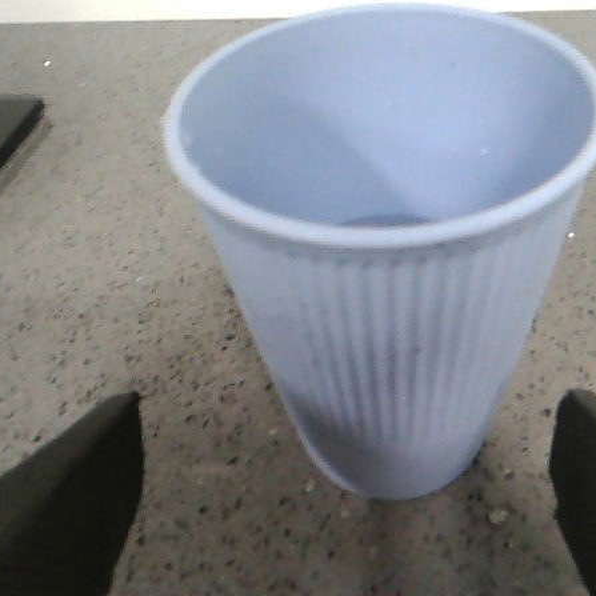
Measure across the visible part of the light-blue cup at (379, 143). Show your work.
Actual size ≈ 9.4 cm
Edge pixels: (279, 389), (436, 7)
Apparent size = sqrt((436 - 279)^2 + (389 - 7)^2) = 413 px
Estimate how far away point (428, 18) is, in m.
0.151
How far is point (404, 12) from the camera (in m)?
0.152
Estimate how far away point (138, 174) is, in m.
0.302
